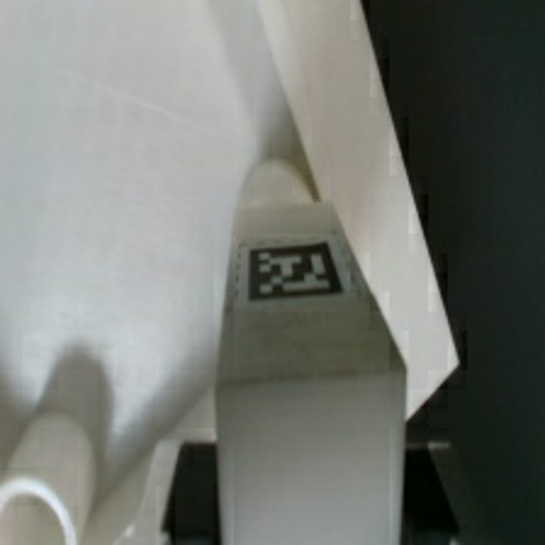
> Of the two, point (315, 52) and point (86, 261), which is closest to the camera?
point (315, 52)
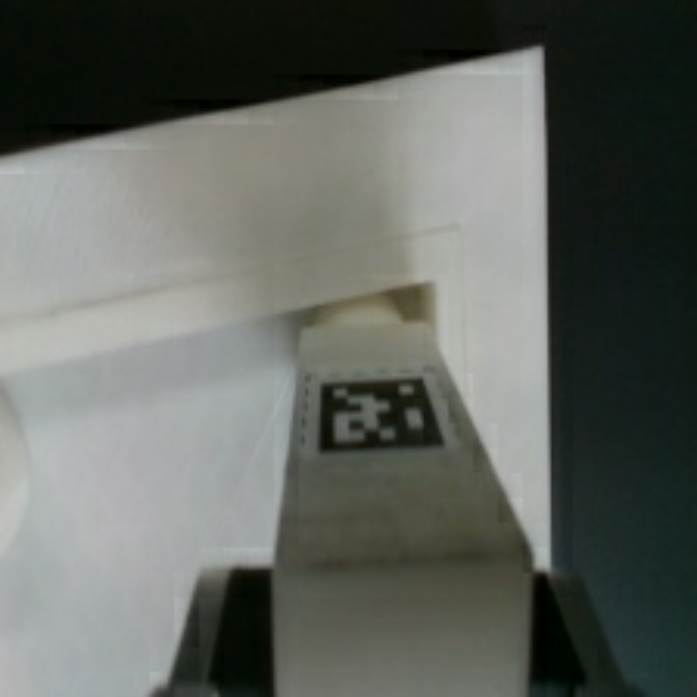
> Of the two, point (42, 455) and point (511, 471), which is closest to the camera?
point (511, 471)
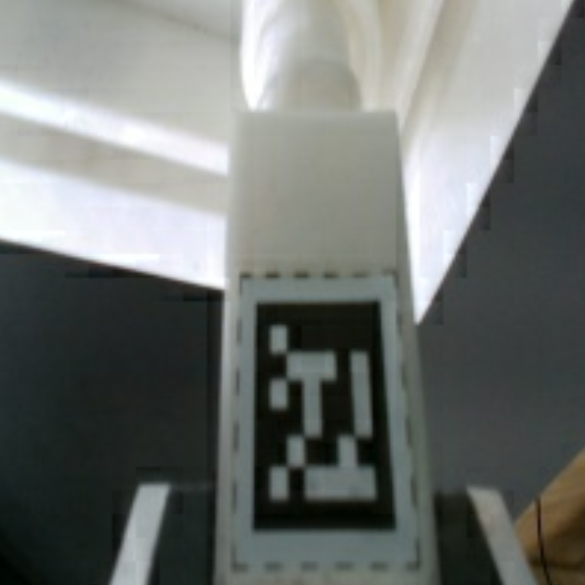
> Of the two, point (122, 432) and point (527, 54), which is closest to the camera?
point (527, 54)
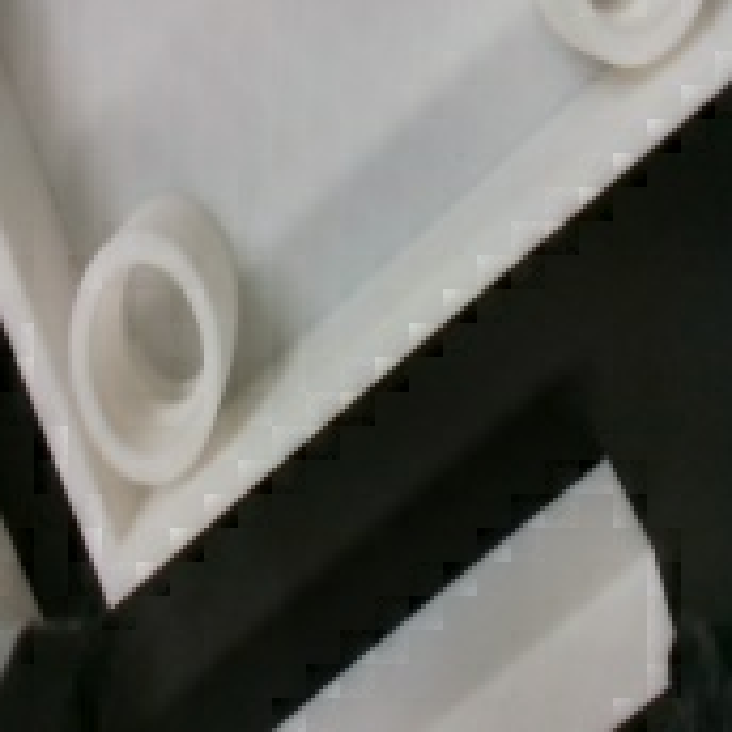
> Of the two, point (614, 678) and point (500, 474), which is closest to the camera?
point (614, 678)
